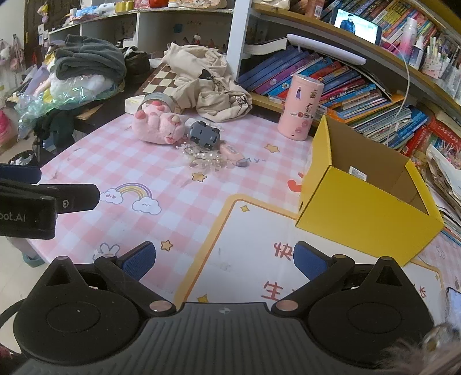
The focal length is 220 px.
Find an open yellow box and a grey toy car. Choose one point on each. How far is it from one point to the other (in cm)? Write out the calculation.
Open yellow box: at (366, 199), depth ≈ 23.5 cm
Grey toy car: at (204, 136), depth ≈ 38.9 cm
Difference across the image ≈ 24.8 cm
Depth difference = 38.9 − 23.5 = 15.4 cm
Distance = √(difference across the image² + depth difference²) = √(24.8² + 15.4²) = 29.2 cm
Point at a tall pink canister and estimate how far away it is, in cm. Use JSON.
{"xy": [301, 107], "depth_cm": 46.6}
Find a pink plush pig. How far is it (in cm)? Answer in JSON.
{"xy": [158, 127], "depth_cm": 38.3}
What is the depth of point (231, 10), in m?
0.470
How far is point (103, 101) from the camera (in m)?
0.498
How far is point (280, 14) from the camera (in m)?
0.414
